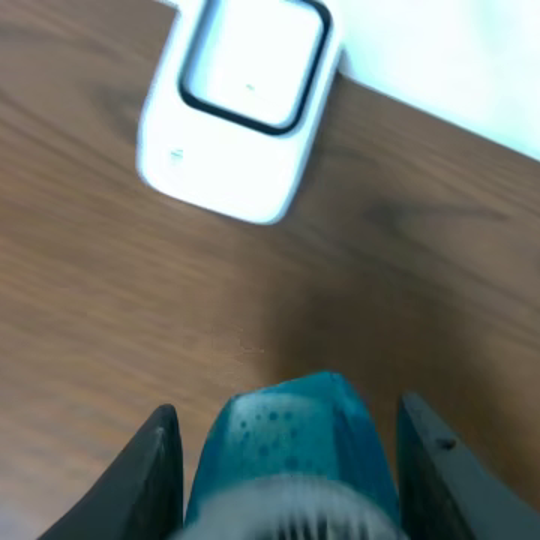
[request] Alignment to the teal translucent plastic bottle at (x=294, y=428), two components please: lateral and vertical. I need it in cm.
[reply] 0.4 centimetres to the right / 1.5 centimetres up
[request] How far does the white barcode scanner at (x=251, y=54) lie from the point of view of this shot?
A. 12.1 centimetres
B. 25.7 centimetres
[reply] B
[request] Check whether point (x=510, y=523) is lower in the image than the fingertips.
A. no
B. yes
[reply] B
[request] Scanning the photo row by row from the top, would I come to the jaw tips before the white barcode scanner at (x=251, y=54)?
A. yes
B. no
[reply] B
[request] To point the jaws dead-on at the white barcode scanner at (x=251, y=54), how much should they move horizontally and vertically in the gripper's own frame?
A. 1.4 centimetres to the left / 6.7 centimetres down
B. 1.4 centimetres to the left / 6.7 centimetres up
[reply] B
